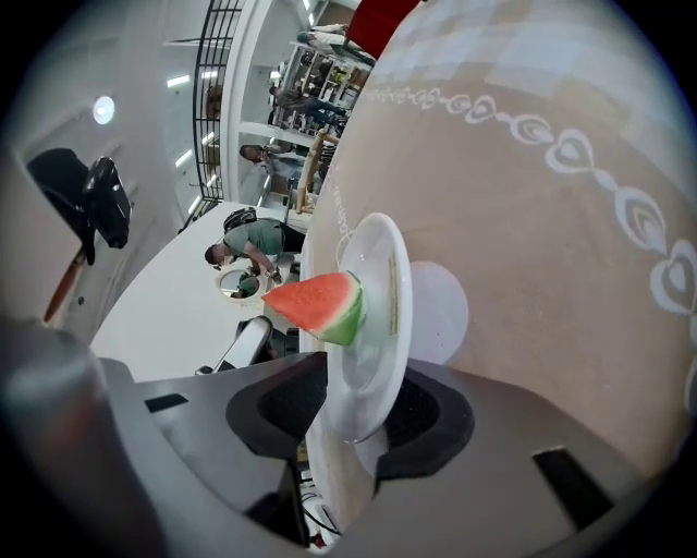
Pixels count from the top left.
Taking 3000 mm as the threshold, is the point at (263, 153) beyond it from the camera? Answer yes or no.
no
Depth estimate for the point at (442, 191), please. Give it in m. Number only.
0.076
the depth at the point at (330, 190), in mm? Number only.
287
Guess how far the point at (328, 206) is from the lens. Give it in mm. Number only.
288
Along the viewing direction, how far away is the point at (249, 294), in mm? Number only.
2103
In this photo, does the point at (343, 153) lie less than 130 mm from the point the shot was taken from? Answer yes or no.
no
